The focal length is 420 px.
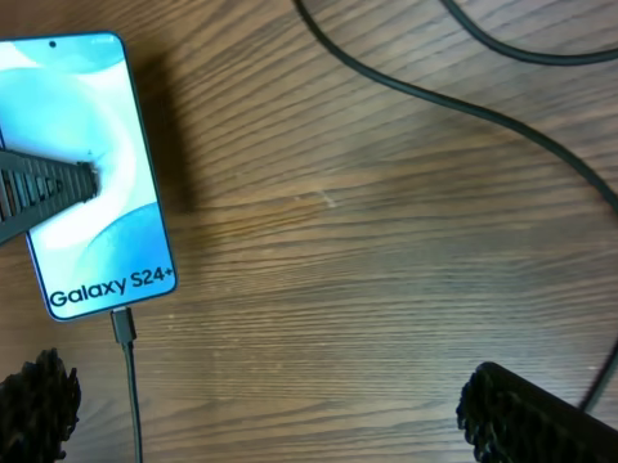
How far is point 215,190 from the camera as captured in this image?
0.957ft

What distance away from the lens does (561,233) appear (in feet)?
0.758

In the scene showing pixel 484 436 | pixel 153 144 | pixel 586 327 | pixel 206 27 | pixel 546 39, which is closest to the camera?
pixel 484 436

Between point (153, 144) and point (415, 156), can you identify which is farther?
point (153, 144)

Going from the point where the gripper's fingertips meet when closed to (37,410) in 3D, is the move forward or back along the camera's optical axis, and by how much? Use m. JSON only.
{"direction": "back", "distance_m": 0.020}

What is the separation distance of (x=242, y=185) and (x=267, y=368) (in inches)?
5.58

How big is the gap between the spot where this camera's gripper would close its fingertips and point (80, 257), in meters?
0.182

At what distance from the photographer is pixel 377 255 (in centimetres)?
26.7

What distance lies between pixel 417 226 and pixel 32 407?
218mm

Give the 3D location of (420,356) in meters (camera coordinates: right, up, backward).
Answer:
(0.072, -0.081, -0.276)

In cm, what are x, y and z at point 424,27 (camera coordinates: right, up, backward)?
(6.1, 10.8, -22.4)

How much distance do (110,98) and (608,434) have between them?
0.248 metres

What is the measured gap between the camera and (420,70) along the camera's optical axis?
0.231 m

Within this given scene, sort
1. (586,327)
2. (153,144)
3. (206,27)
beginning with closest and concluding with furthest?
(586,327), (206,27), (153,144)

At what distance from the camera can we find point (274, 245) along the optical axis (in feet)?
0.947

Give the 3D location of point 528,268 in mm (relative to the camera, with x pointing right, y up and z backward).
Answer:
(122, -20, -241)

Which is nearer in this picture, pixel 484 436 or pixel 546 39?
pixel 484 436

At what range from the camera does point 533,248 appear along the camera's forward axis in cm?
23.7

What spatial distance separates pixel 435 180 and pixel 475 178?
21mm

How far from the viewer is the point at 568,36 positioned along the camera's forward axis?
20.7 cm

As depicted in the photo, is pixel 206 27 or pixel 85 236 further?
pixel 206 27

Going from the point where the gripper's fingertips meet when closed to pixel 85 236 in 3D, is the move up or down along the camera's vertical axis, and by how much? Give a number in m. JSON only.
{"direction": "up", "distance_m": 0.032}

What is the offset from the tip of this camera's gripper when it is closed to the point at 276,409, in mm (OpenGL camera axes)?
(-19, -106, -233)

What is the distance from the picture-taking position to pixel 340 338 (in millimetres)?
292

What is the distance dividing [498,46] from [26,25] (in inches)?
13.20

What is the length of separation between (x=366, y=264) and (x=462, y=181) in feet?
0.250

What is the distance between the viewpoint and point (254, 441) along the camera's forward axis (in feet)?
1.130
